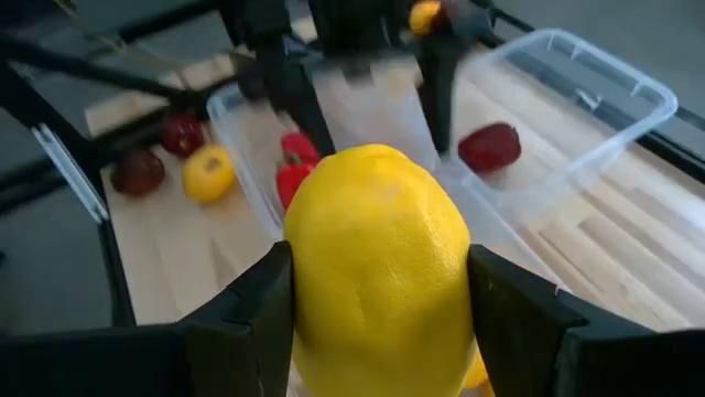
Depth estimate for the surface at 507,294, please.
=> The surface at 507,294 sits about 3.1 in away.
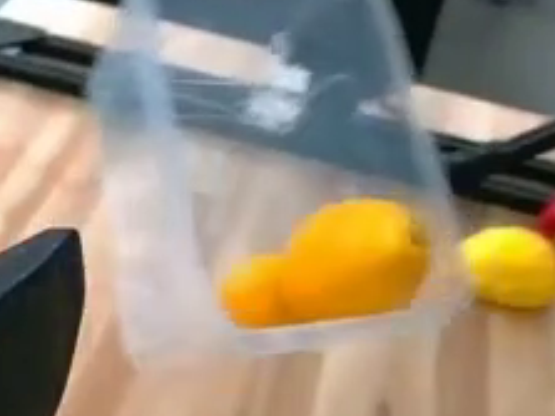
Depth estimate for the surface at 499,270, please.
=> The surface at 499,270 sits about 26.7 in away.
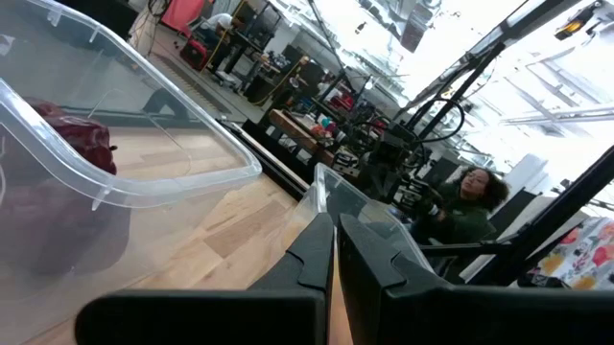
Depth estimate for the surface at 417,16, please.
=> The surface at 417,16 sits about 184.1 in away.
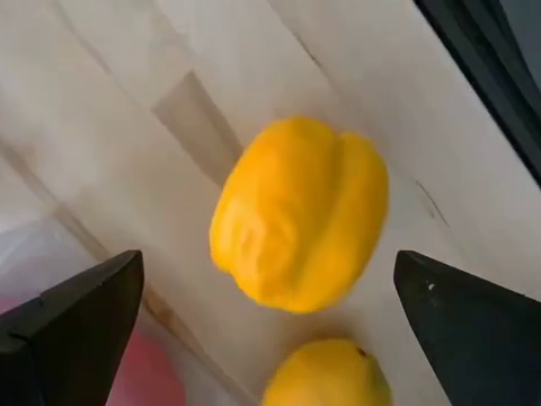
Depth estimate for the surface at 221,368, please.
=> The surface at 221,368 sits about 9.7 in away.
